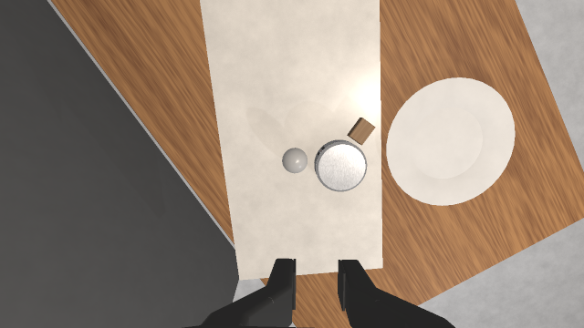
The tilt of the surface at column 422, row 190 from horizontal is 10°.
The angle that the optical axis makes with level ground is 78°.
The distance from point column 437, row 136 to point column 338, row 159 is 183 millimetres.
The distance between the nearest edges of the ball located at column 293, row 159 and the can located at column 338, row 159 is 13 millimetres.
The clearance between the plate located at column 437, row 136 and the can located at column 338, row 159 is 39 millimetres.
